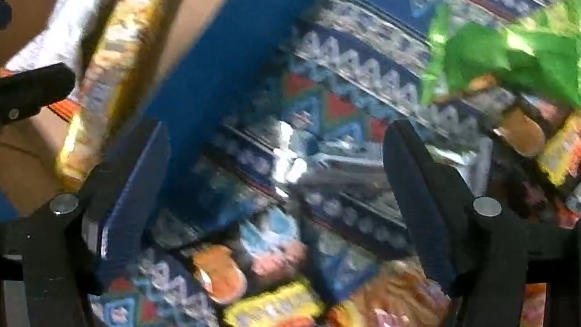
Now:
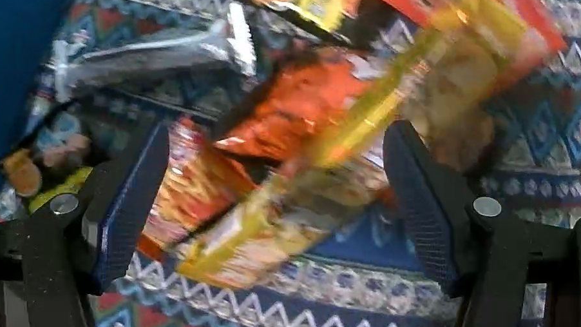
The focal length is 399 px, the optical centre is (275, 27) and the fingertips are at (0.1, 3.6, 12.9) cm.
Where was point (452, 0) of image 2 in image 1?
out of view
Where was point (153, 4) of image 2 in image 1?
[391, 104]
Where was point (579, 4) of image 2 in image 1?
out of view
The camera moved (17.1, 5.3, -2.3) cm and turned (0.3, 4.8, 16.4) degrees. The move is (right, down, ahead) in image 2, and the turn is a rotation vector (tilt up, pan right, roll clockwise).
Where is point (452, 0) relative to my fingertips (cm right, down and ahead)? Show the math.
Same point in image 1: out of view, so can't triangulate
Depth by eye ≈ 22.2 cm
Right of the camera ≈ 10.6 cm
Down from the camera ≈ -1.6 cm
From the fingertips = (right, down, depth) - fingertips = (10.6, -1.6, 22.2) - (0.1, 3.6, 12.9) = (10.5, -5.2, 9.3) cm
Between the fingers? no
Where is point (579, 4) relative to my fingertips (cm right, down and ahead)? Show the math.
Same point in image 1: out of view, so can't triangulate
Depth by eye ≈ 23.9 cm
Right of the camera ≈ 23.3 cm
Down from the camera ≈ -1.8 cm
From the fingertips = (right, down, depth) - fingertips = (23.3, -1.8, 23.9) - (0.1, 3.6, 12.9) = (23.2, -5.4, 11.0) cm
Between the fingers? no
